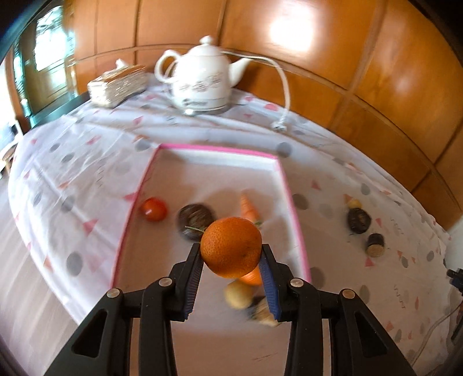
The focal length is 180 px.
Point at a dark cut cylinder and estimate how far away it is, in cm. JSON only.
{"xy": [375, 244], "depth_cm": 21.3}
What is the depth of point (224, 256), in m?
0.098
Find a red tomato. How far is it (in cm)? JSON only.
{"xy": [154, 209], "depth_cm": 18.7}
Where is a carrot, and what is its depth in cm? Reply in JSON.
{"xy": [248, 207], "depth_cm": 21.8}
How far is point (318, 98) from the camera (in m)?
0.373
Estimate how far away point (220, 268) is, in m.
0.100
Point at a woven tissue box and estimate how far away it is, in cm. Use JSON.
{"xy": [117, 85], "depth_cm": 35.3}
